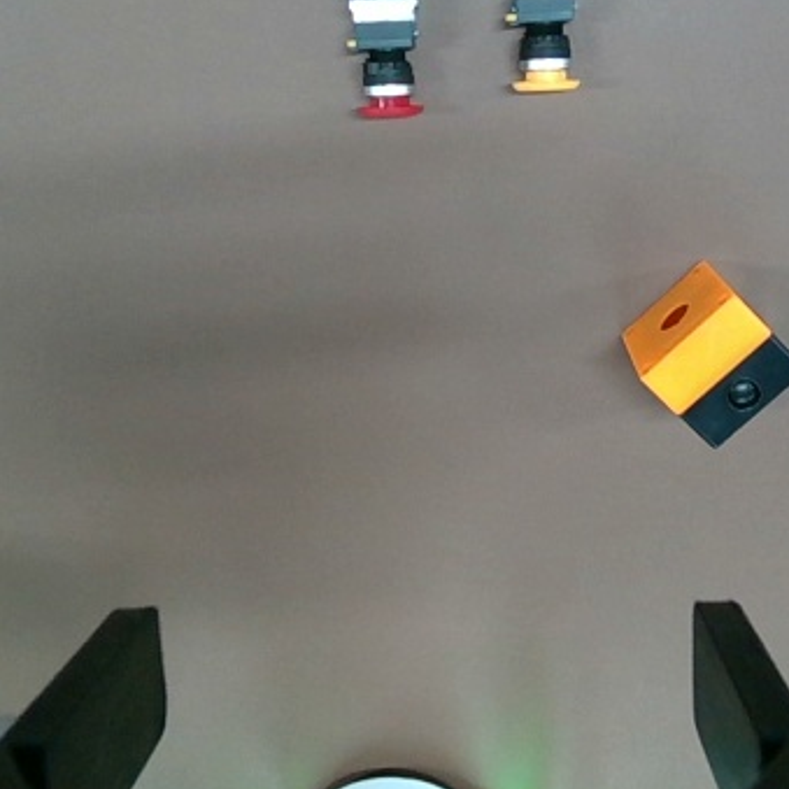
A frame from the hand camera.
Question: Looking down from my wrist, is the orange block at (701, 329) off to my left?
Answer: no

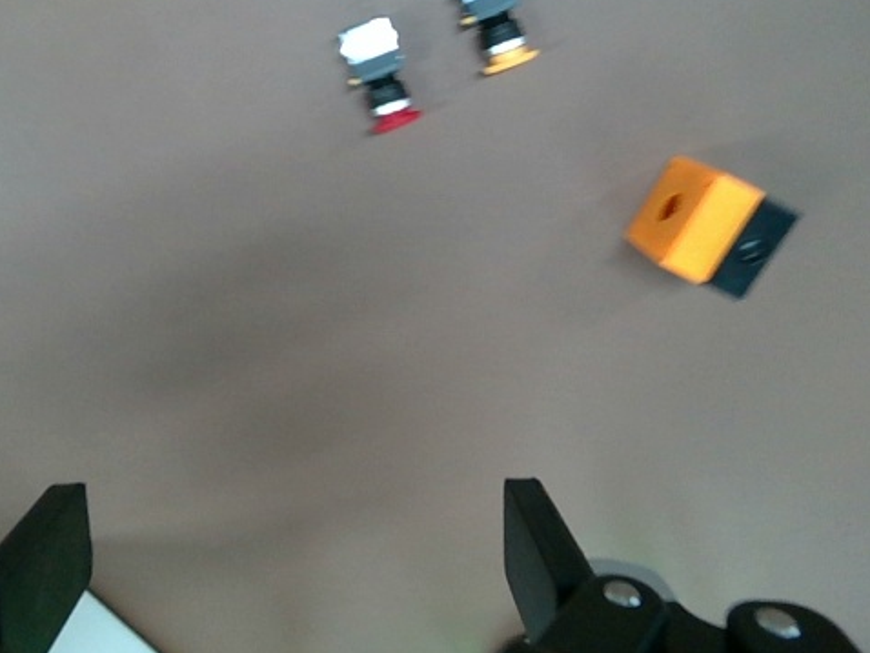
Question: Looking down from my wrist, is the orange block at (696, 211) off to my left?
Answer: no

